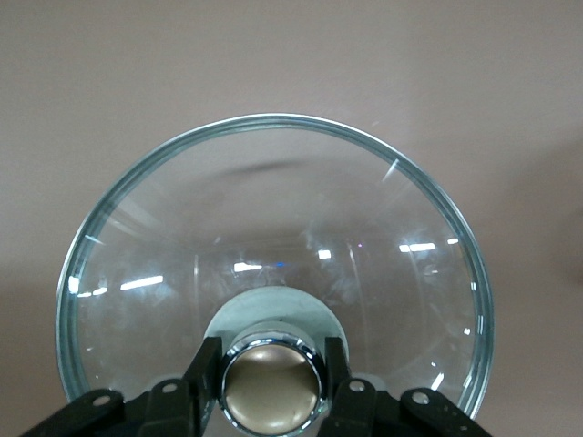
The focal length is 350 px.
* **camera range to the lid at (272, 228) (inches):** 11.4
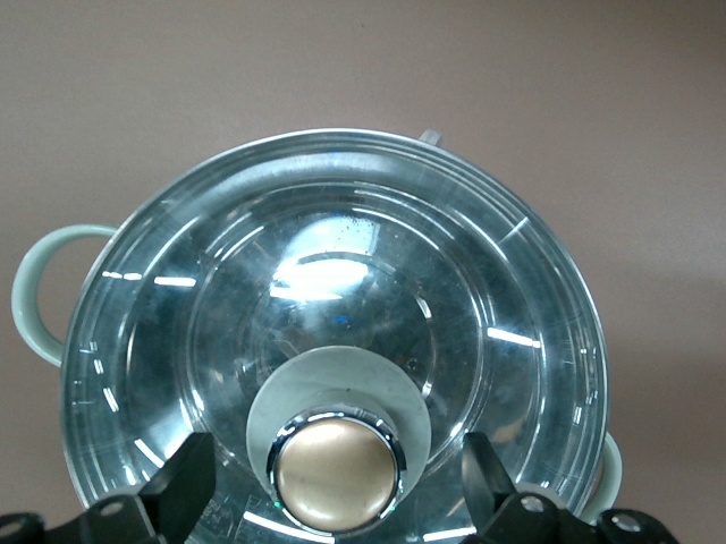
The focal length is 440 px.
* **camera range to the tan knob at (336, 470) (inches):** 5.4
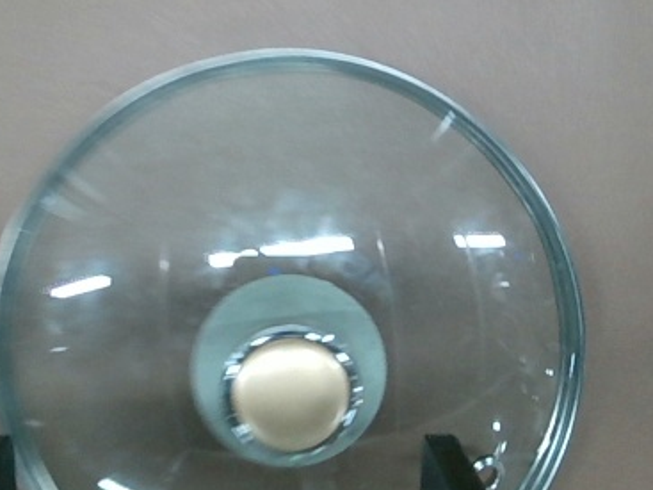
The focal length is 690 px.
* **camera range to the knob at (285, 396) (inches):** 8.9
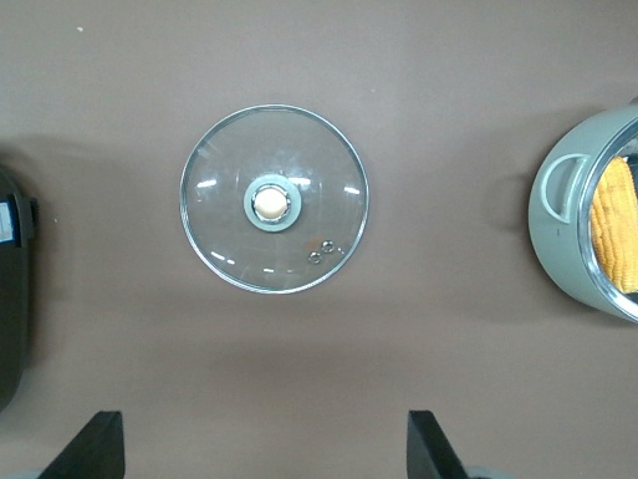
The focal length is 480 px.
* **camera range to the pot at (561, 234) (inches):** 20.4
